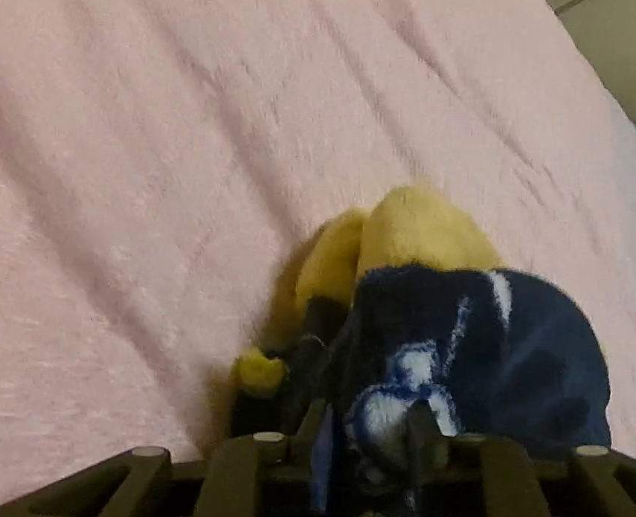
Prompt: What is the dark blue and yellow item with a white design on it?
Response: It looks like a soft, plush fabric item, possibly a stuffed toy or a piece of clothing.

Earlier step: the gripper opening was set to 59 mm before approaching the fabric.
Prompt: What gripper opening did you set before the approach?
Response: The gripper opening was set to 59 mm.

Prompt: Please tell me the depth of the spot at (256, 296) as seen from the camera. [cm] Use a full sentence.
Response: The z-distance from the camera to the spot at (256, 296) is 21.2 cm.

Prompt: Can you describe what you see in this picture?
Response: A soft navy and yellow fabric item with white markings lies on a wrinkled pink cloth, with your dark gripper at the bottom edge.

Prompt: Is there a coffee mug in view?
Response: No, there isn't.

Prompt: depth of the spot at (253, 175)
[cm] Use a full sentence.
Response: The estimated depth of the spot at (253, 175) from the camera is 23.6 cm.

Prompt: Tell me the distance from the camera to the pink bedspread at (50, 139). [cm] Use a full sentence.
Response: Looking through the camera, the pink bedspread at (50, 139) is about 17.6 cm away.

